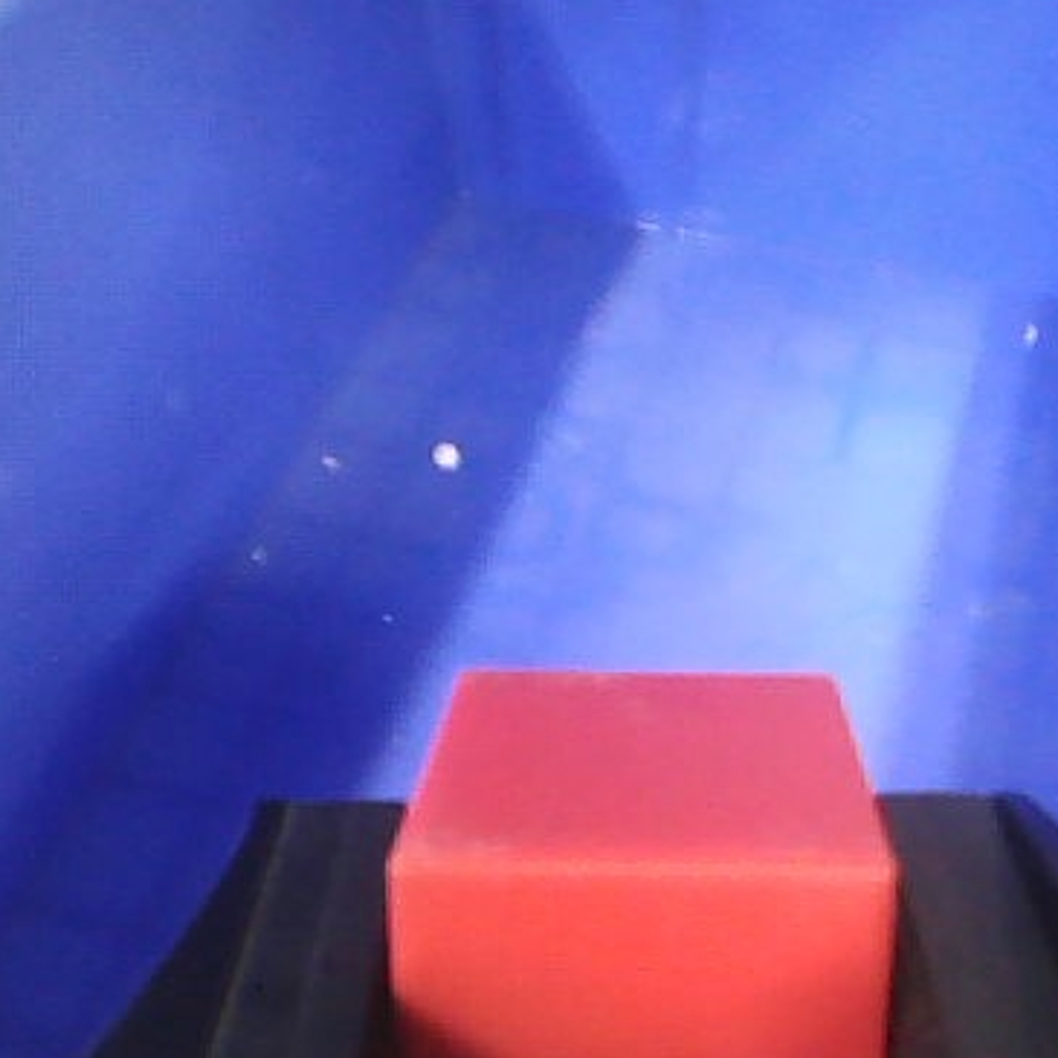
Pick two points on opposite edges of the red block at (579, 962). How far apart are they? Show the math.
Real size ≈ 3.2 cm
Endpoints: (392, 962), (888, 962)
Apparent size = 888 - 392 = 496 px
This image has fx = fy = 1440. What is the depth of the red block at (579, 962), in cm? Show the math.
Depth = focal length × real size / apparent size = 1440 × 3.2 / 496 = 9.3 cm
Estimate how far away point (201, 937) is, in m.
0.095
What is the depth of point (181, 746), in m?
0.351
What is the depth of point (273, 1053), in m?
0.081
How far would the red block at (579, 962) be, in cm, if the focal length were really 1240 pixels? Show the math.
Depth = focal length × real size / apparent size = 1240 × 3.2 / 496 = 8.0 cm
